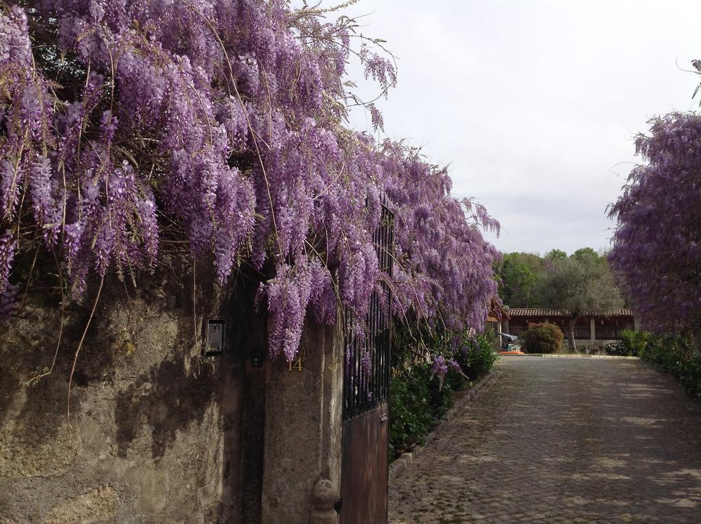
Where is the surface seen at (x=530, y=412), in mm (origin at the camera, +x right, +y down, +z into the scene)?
(3682, 3060, 11773)

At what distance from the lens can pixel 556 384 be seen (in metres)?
16.2

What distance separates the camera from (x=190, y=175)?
2.43 m

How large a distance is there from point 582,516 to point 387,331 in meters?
2.83

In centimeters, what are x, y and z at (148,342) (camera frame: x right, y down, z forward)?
(-95, 38, 272)

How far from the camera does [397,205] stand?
9234 millimetres

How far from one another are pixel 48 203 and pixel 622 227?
557 inches

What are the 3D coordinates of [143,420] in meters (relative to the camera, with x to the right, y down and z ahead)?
(-0.96, 0.74, 2.68)

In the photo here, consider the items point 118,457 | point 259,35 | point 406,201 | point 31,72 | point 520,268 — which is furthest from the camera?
point 520,268

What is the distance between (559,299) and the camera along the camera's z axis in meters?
40.7

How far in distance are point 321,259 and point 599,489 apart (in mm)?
5119

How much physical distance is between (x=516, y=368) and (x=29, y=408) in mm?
20595

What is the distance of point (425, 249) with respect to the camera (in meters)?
9.95

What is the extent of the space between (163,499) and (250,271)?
128 cm

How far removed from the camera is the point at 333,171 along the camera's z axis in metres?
3.36

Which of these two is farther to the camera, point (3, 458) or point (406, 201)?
point (406, 201)

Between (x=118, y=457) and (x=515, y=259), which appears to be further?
(x=515, y=259)

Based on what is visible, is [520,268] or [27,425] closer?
[27,425]

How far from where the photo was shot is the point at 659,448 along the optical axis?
8695 millimetres

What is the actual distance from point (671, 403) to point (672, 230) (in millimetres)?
4757

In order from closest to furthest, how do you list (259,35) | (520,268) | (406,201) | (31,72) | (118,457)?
(31,72), (118,457), (259,35), (406,201), (520,268)

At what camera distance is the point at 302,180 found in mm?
2963

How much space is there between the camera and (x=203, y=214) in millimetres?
2488
